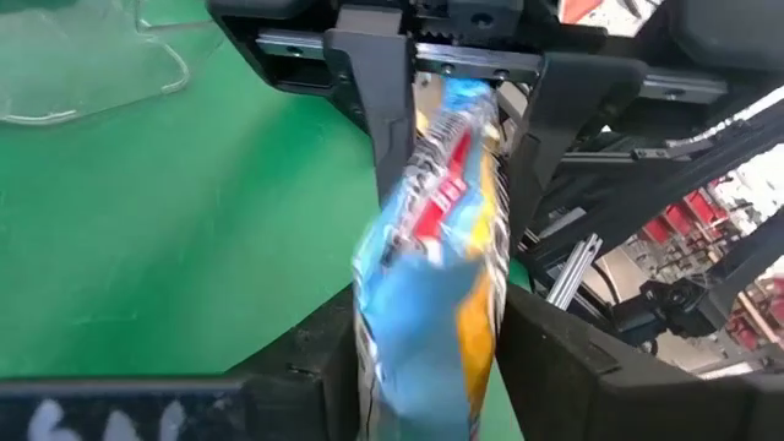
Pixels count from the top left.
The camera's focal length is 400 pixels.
lateral and vertical gripper move to the pale multicoloured Maruchan packet: 4 mm left / 26 mm up.
